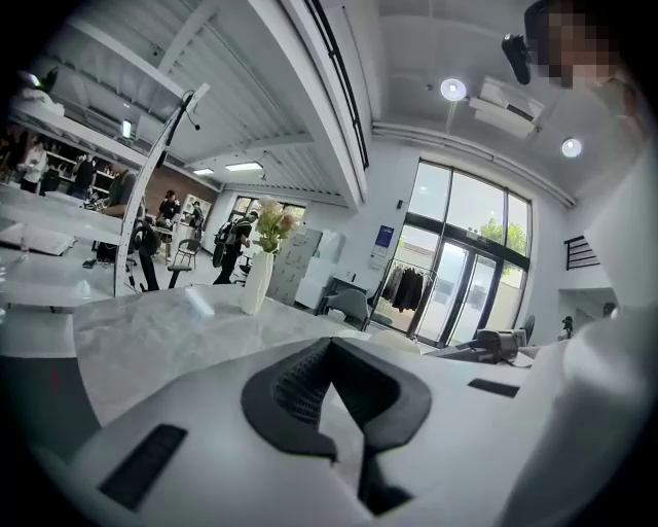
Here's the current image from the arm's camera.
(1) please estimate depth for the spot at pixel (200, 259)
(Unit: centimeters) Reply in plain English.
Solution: Relative to the camera, the spot at pixel (200, 259) sits at a depth of 377.8 cm.
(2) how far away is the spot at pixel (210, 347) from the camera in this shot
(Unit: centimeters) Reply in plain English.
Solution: Looking through the camera, the spot at pixel (210, 347) is about 25.2 cm away.
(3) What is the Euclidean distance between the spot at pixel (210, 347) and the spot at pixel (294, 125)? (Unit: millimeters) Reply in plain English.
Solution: distance from the spot at pixel (210, 347) to the spot at pixel (294, 125) is roughly 2576 mm
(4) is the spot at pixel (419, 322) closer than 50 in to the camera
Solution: No
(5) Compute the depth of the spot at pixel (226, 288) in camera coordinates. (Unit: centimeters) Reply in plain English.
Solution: Measured from the camera, the spot at pixel (226, 288) is 57.9 cm away.
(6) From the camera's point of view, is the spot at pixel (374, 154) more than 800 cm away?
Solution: No
